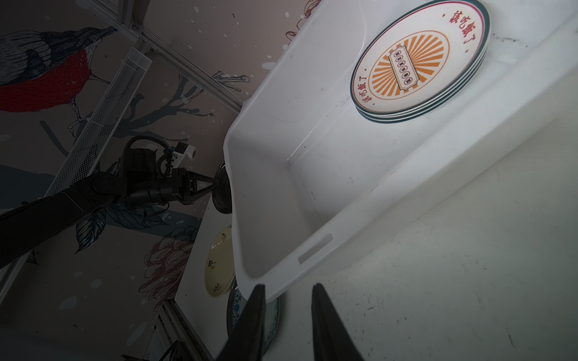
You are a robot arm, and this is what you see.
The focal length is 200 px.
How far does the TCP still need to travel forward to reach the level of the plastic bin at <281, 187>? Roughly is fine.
30 centimeters

